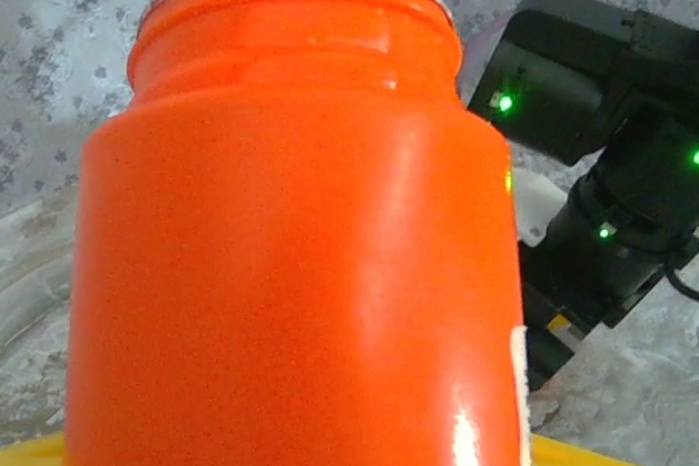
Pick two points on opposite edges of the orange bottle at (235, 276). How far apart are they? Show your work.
Actual size ≈ 4.9 cm
Edge pixels: (74, 276), (517, 276)
Size in pixels = 517 - 74 = 443 px
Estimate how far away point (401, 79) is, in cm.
6.5
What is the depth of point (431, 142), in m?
0.060
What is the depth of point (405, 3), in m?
0.066
